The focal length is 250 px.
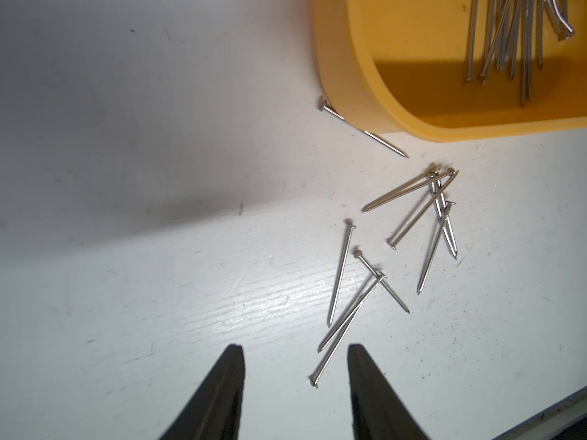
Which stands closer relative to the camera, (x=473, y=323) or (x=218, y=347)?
(x=218, y=347)

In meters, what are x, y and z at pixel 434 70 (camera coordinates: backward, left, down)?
(-0.168, -0.099, -0.098)

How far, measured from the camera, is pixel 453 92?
175 millimetres

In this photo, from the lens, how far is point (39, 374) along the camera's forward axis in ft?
0.473

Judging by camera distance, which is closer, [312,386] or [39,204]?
[39,204]

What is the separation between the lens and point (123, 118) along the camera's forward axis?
5.17 inches

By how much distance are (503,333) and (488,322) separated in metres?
0.027

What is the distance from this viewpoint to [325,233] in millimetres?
172

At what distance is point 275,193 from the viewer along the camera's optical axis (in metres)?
0.158

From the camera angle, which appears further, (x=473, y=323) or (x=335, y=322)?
(x=473, y=323)

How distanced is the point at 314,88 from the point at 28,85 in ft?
0.475

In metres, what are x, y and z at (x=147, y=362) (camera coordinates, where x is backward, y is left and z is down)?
(-0.158, 0.091, 0.083)

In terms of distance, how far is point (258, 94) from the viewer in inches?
5.71

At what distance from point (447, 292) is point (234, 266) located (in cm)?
18.1

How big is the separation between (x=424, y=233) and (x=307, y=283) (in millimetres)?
101

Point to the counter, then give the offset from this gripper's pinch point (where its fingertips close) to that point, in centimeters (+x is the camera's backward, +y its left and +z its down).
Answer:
[141,285], offset (-5.2, 9.2, -1.3)

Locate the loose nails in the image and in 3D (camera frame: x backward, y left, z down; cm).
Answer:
[406, 230], at (-18.8, -8.7, 0.7)

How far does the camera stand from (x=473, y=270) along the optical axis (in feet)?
0.703

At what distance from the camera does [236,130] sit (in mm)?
146
